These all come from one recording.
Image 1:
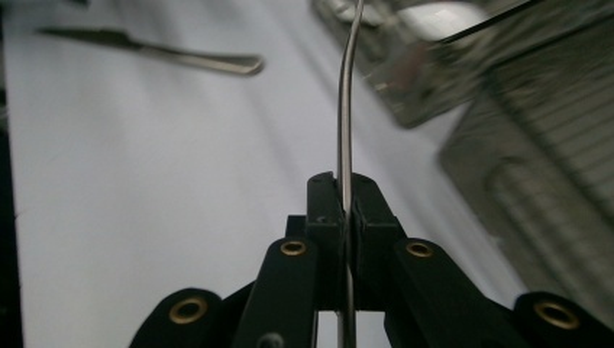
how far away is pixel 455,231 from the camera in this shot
The depth is 18.3 centimeters.

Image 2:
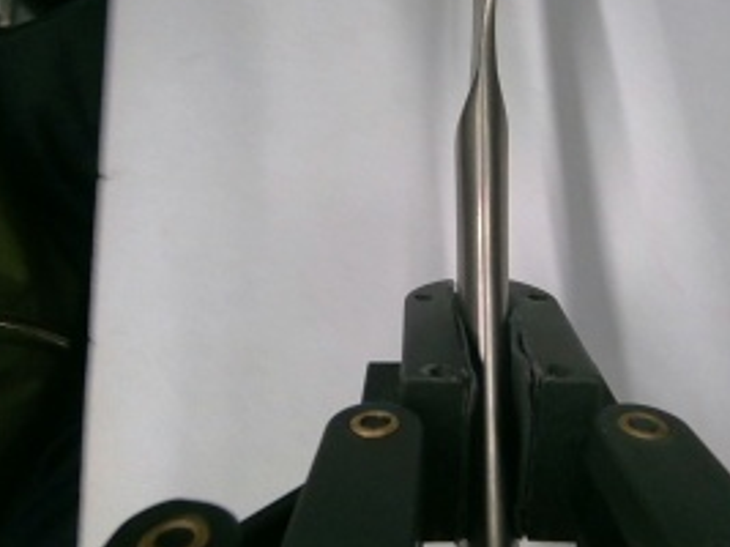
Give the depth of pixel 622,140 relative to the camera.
Close to 14.1 centimeters.

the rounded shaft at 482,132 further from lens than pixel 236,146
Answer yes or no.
No.

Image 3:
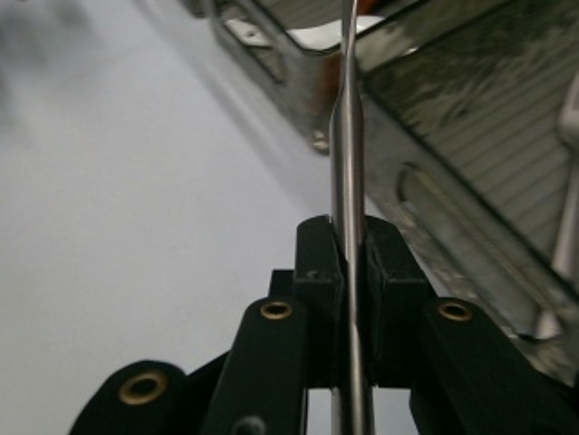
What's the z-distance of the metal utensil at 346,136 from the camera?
Somewhere near 9.6 centimeters.

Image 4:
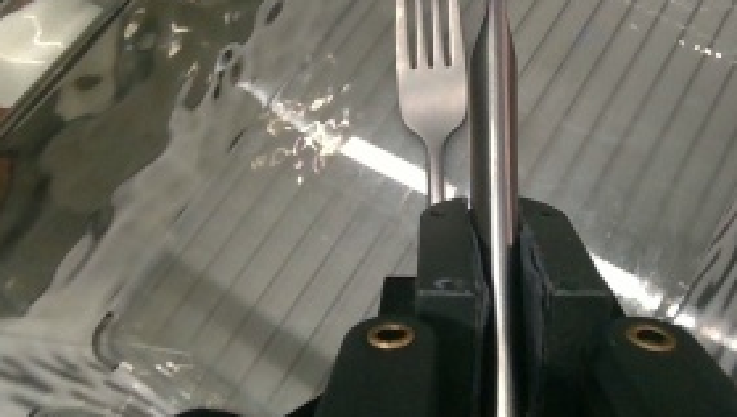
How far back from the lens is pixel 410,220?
Estimated at 18.4 centimeters.

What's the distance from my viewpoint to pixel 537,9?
Depth: 20.0 centimeters.

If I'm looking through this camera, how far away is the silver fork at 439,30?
Approximately 19.5 centimeters.

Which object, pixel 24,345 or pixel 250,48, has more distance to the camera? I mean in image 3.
Pixel 250,48 sits farther back.

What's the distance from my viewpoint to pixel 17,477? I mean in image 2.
That's 24.4 centimeters.

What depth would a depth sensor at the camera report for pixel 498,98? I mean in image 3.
24.0 centimeters, roughly.

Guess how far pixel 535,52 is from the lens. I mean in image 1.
The camera is 14.0 centimeters from pixel 535,52.

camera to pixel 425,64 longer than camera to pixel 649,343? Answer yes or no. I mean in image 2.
Yes.

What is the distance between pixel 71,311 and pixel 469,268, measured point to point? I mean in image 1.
About 23.3 centimeters apart.

